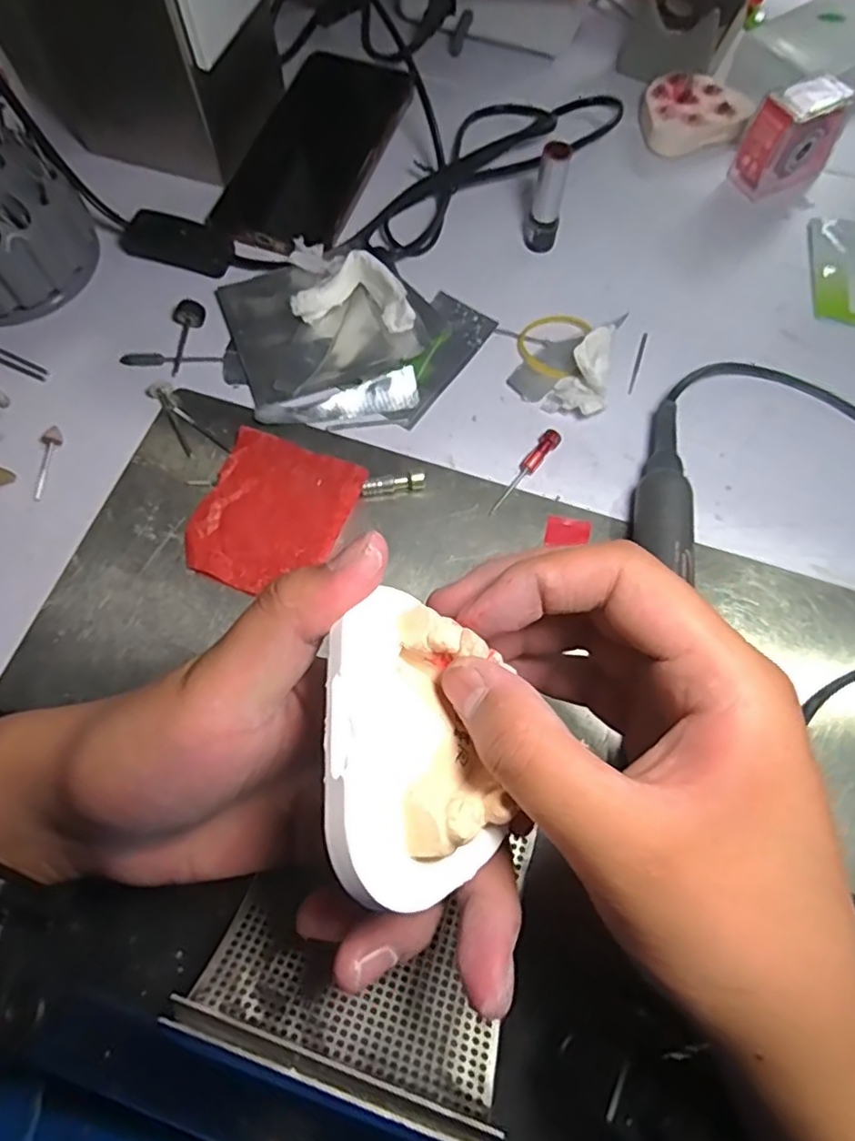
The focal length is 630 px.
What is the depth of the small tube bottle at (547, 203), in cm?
36.8
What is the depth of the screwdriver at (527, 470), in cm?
32.9
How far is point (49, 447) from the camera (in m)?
0.33
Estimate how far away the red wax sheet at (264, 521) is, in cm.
31.6
